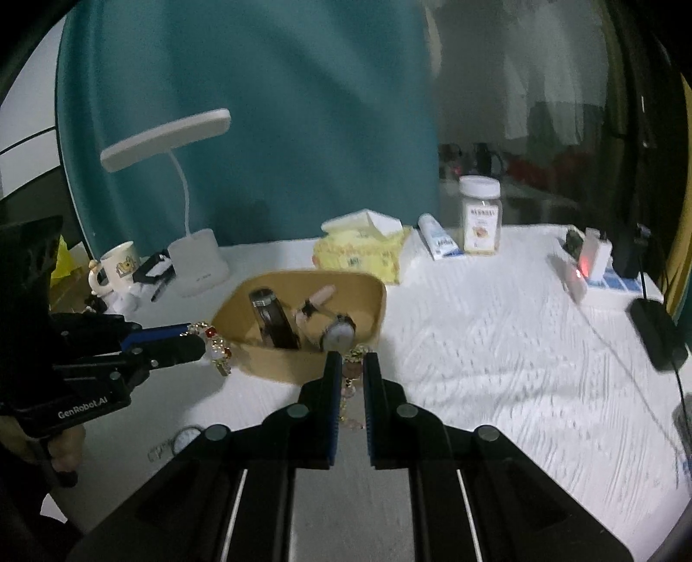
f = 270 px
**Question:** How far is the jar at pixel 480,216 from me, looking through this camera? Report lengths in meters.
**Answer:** roughly 0.344 meters

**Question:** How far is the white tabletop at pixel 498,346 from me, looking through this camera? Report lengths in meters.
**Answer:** roughly 0.232 meters

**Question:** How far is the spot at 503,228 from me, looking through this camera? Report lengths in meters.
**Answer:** roughly 0.448 meters

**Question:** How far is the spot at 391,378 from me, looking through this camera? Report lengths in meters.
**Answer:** roughly 0.226 meters

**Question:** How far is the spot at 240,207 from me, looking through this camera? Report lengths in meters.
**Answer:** roughly 0.470 meters

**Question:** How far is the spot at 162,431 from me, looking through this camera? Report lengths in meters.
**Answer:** roughly 0.185 meters

